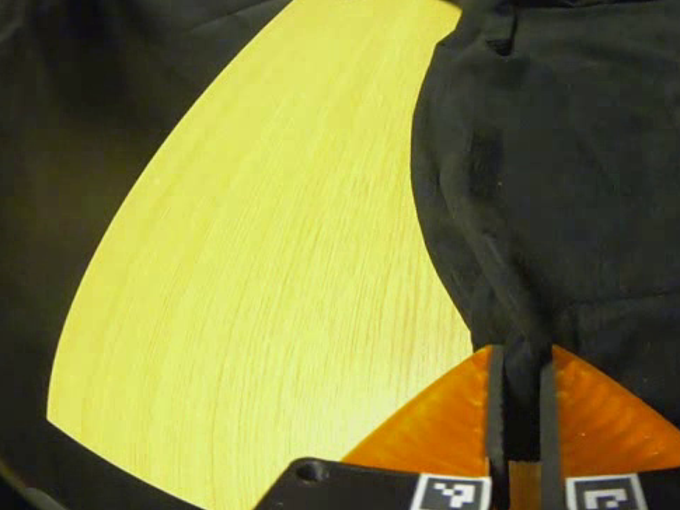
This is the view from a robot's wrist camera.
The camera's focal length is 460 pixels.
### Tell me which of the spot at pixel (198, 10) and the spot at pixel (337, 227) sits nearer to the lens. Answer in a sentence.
For the spot at pixel (198, 10) versus the spot at pixel (337, 227), closer to the camera is the spot at pixel (337, 227).

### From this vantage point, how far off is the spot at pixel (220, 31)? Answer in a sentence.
The spot at pixel (220, 31) appears at a camera distance of 28.9 in.

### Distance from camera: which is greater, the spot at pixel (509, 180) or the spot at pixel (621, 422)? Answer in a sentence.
Between the spot at pixel (621, 422) and the spot at pixel (509, 180), the one that lies farther from the camera is the spot at pixel (509, 180).

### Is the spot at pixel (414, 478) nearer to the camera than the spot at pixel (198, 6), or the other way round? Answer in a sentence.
Between the spot at pixel (198, 6) and the spot at pixel (414, 478), the one that comes first in depth is the spot at pixel (414, 478).

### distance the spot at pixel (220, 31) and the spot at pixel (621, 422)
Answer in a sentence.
The Euclidean distance from the spot at pixel (220, 31) to the spot at pixel (621, 422) measures 34.4 in.

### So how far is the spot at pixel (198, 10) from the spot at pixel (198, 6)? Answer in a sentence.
A straight line from the spot at pixel (198, 10) to the spot at pixel (198, 6) would be 0.4 in long.

